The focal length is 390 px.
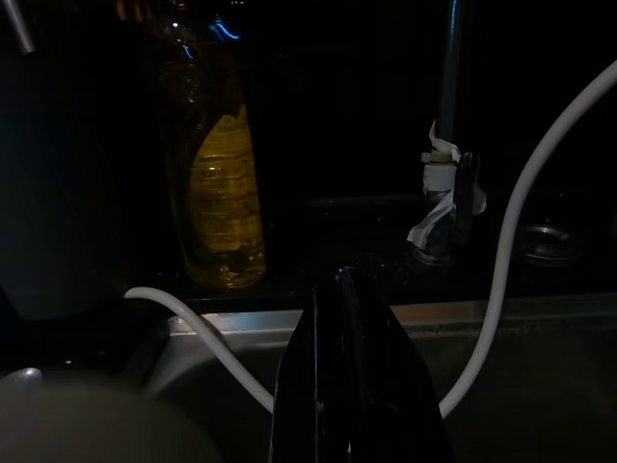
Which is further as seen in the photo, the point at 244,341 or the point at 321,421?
the point at 244,341

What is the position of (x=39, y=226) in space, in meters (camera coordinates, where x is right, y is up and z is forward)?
(-0.202, -0.002, 0.288)

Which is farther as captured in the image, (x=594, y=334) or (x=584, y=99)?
(x=594, y=334)

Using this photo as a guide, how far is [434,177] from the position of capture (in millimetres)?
329

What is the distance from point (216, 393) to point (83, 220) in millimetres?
174

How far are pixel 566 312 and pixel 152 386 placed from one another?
34.4 centimetres

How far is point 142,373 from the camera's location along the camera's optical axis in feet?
0.97

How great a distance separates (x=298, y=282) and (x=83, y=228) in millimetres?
185

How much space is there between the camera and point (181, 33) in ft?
0.92

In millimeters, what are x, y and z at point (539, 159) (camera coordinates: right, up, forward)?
(157, 44, 263)

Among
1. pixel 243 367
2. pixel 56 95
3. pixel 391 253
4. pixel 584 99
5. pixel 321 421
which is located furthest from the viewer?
pixel 391 253

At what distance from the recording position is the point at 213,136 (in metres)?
0.32

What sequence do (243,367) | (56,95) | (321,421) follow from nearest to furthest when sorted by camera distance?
(321,421), (56,95), (243,367)

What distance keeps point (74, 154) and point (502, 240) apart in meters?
0.34

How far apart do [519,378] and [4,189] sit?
0.42 metres

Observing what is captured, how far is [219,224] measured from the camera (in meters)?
0.35

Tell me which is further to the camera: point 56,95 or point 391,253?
point 391,253

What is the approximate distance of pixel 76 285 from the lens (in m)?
0.31

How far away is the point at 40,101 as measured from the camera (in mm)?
263

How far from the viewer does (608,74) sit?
8.67 inches

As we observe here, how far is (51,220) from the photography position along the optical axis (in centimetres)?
29.0

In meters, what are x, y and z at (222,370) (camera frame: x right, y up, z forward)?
(-0.071, -0.120, 0.315)

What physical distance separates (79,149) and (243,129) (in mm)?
124
